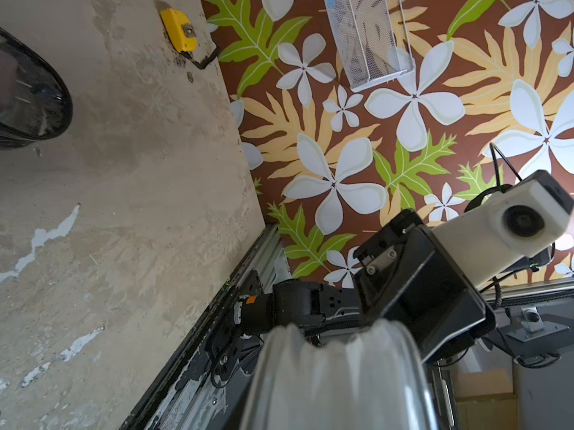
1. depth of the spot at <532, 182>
Approx. 0.148m
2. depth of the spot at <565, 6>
Approx. 0.484m
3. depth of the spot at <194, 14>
Approx. 0.570m
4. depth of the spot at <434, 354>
Approx. 0.194m
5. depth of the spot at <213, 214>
Approx. 0.526m
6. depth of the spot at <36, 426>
Approx. 0.254m
